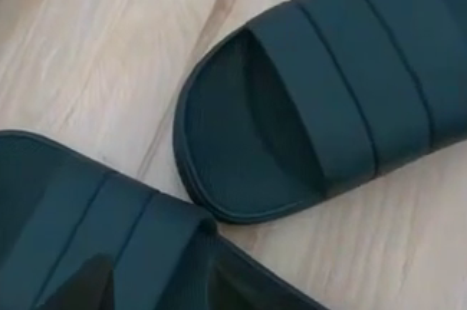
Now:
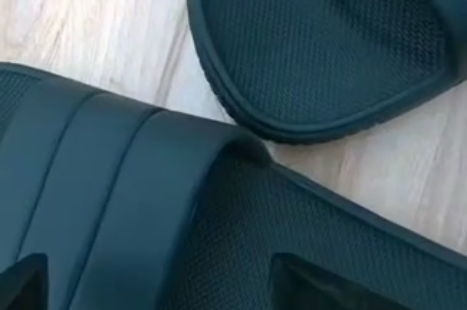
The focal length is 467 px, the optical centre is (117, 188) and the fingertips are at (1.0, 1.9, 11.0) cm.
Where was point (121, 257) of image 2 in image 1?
[127, 295]
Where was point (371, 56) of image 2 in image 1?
[280, 177]
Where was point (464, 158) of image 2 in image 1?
[324, 248]
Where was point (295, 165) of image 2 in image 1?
[230, 238]
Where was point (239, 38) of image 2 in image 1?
[205, 150]
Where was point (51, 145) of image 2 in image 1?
[80, 209]
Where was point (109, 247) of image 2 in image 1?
[120, 288]
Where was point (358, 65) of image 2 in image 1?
[272, 181]
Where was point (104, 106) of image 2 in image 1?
[120, 185]
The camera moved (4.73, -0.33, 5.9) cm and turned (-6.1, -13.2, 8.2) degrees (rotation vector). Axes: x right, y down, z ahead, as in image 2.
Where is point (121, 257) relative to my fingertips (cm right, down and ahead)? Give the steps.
Match in image 1: (127, 295)
Lens distortion: small
With the camera's turn undone = (127, 295) rotated by (6.1, 13.2, -8.2) degrees = (248, 236)
Disparity in x = 248 - 121 = 127 px
Pixels from centre = 248 - 117 = 131 px
Depth = (focal length · move right - pixels from centre · move ahead) / disparity = (467 · 4.73 - 131 · 5.9) / 127 = (2208.91 - 772.9) / 127 = 1436.01 / 127 = 11.3 cm
Right of the camera = (x - centre x) · depth / focal length = (121 - 117) · 11.3 / 467 = 0.1 cm
Down from the camera = (y - centre y) · depth / focal length = (257 - 188) · 11.3 / 467 = 1.7 cm
Offset = (right, down, depth) - fingertips = (0.1, 1.7, 11.3) - (1.0, 1.9, 11.0) = (-0.9, -0.2, 0.3) cm
Between the fingers? yes
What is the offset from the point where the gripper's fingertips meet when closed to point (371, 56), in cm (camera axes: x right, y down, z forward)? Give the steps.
Match in image 1: (280, 177)
Lens distortion: small
With the camera's turn undone = (280, 177) rotated by (6.1, 13.2, -8.2) degrees = (409, 88)
Disparity in x = 409 - 371 = 38 px
Pixels from centre = 409 - 117 = 292 px
Depth = (focal length · move right - pixels from centre · move ahead) / disparity = (467 · 4.73 - 292 · 5.9) / 38 = (2208.91 - 1722.8) / 38 = 486.11 / 38 = 12.8 cm
Right of the camera = (x - centre x) · depth / focal length = (371 - 117) · 12.8 / 467 = 7.0 cm
Down from the camera = (y - centre y) · depth / focal length = (56 - 188) · 12.8 / 467 = -3.6 cm
Offset = (right, down, depth) - fingertips = (7.0, -3.6, 12.8) - (1.0, 1.9, 11.0) = (6.0, -5.5, 1.8) cm
Between the fingers? no
